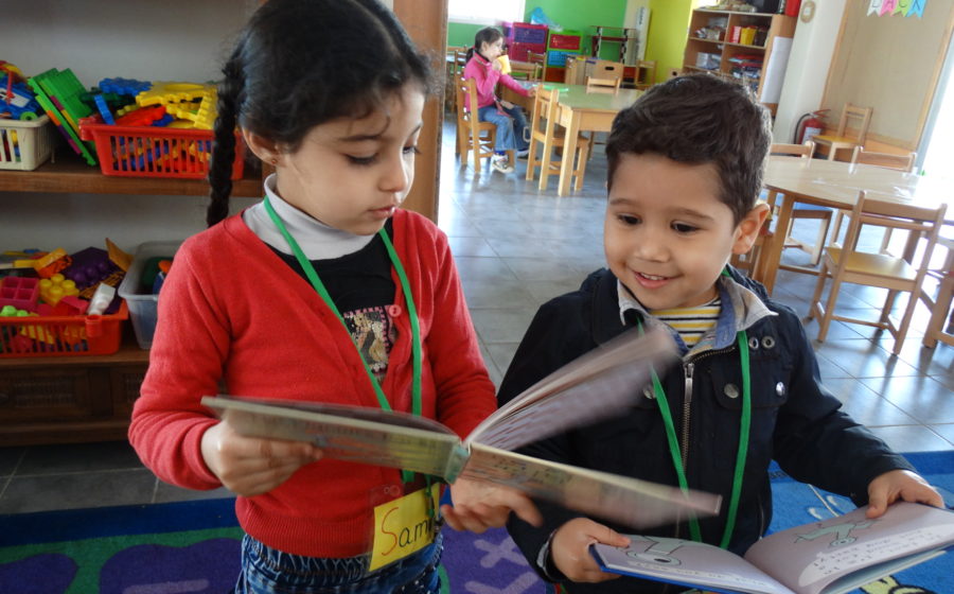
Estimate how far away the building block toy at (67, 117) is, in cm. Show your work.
Endpoints: (33, 76), (97, 165)
Real span ≈ 27.2 cm
Span in the image = sqrt((97 - 33)^2 + (165 - 76)^2) = 110 px
Focal length ≈ 680 px
Distance from the camera = focal length * real span / span in the image = 680 * 27.2 / 110 = 168.1 cm
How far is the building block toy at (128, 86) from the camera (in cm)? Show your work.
Endpoints: (98, 82), (149, 89)
Real span ≈ 13.0 cm
Span in the image = sqrt((149 - 98)^2 + (89 - 82)^2) = 51 px
Distance from the camera = focal length * real span / span in the image = 680 * 13.0 / 51 = 173.3 cm
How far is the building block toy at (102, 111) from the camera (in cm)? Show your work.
Endpoints: (97, 94), (111, 125)
Real span ≈ 8.2 cm
Span in the image = sqrt((111 - 97)^2 + (125 - 94)^2) = 34 px
Distance from the camera = focal length * real span / span in the image = 680 * 8.2 / 34 = 164.0 cm
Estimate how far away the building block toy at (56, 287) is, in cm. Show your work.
Endpoints: (39, 295), (74, 282)
Real span ≈ 10.3 cm
Span in the image = sqrt((74 - 39)^2 + (295 - 282)^2) = 37 px
Distance from the camera = focal length * real span / span in the image = 680 * 10.3 / 37 = 189.3 cm
